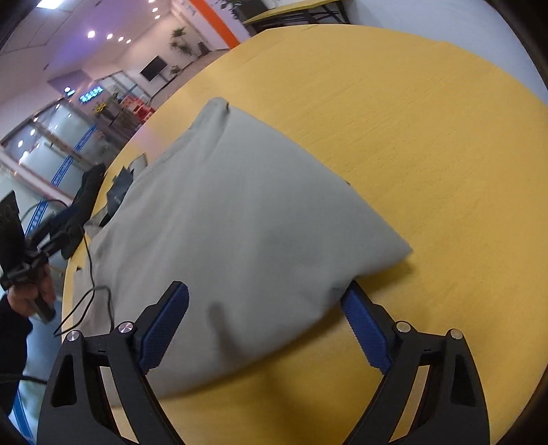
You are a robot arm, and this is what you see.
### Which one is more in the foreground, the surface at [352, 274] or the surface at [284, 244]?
The surface at [352, 274]

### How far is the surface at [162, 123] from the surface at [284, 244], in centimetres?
About 61.8 cm

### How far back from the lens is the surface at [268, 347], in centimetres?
About 12.4 cm

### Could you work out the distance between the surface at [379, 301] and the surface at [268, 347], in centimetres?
About 7.7 cm

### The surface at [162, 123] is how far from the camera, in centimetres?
About 54.7 cm

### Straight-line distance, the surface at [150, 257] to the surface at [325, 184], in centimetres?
About 20.6 cm

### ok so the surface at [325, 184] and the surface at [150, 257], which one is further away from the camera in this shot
The surface at [150, 257]

